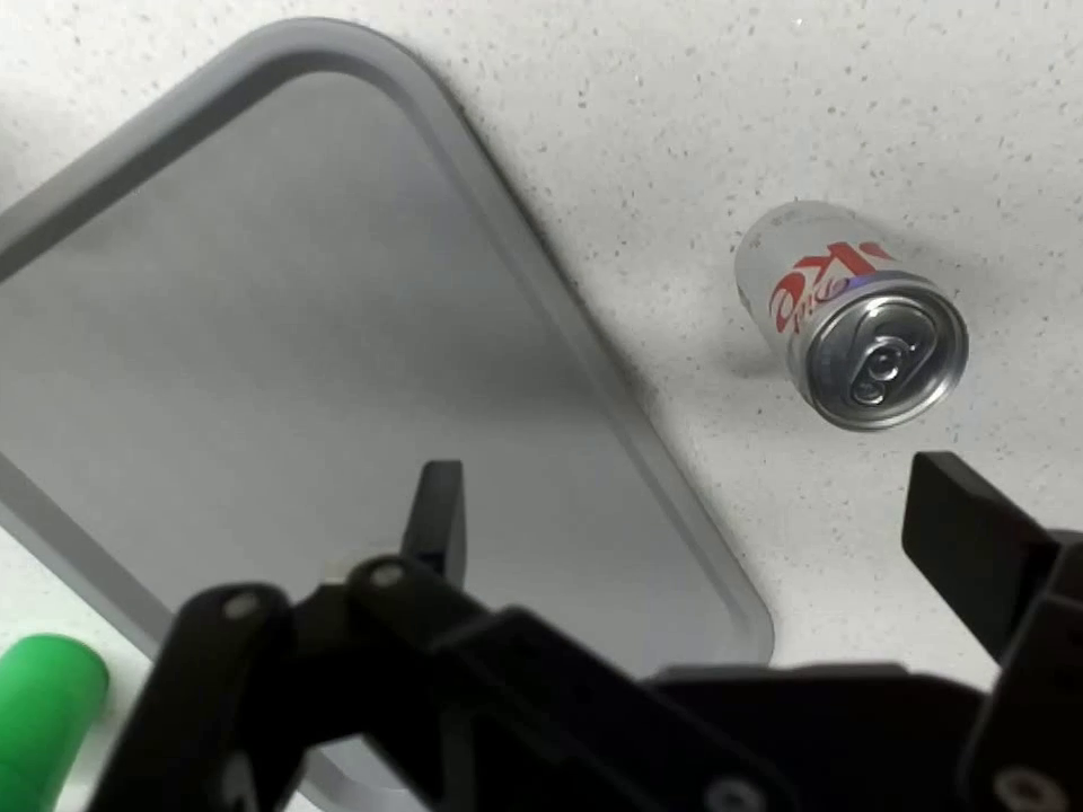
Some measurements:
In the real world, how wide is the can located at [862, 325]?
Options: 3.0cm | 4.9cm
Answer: 4.9cm
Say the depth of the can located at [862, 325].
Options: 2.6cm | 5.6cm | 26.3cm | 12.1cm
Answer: 26.3cm
